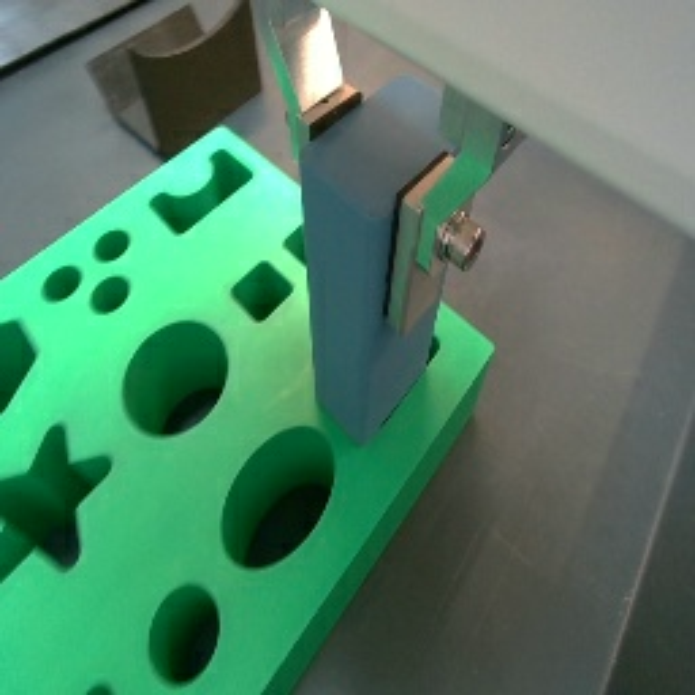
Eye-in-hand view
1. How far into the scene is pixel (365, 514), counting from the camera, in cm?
17.6 centimeters
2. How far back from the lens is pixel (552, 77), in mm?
62 millimeters
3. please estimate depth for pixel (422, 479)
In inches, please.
8.3 inches
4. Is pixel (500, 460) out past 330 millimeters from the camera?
nope
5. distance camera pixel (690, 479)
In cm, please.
22.5 centimeters
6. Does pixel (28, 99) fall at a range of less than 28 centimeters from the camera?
nope
